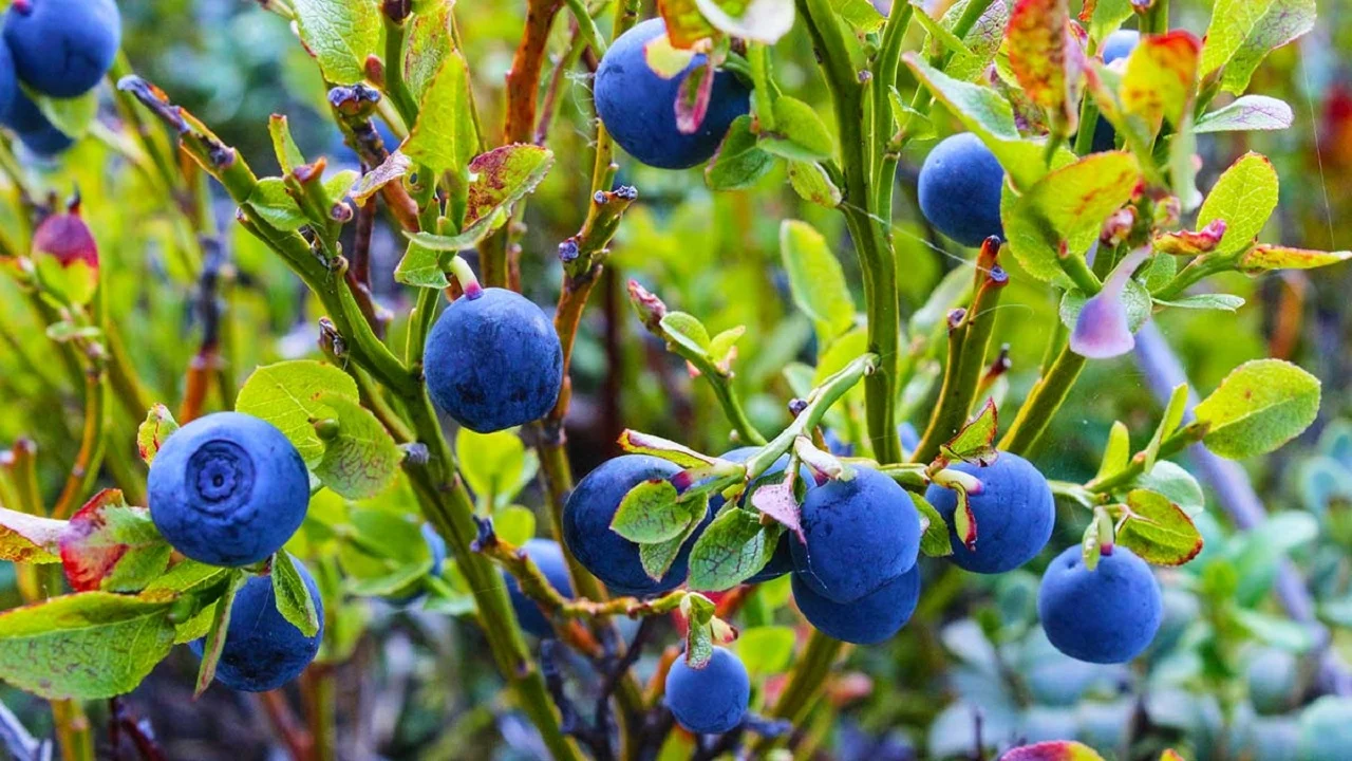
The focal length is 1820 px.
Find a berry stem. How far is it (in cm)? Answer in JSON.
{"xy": [965, 354], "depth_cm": 11.0}
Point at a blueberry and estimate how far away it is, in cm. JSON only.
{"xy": [227, 489], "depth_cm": 8.8}
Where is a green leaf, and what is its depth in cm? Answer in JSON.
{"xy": [989, 122], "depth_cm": 8.9}
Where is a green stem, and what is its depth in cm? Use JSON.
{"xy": [1139, 462], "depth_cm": 10.7}
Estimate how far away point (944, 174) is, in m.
0.109
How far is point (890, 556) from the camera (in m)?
0.095
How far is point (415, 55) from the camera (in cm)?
9.6
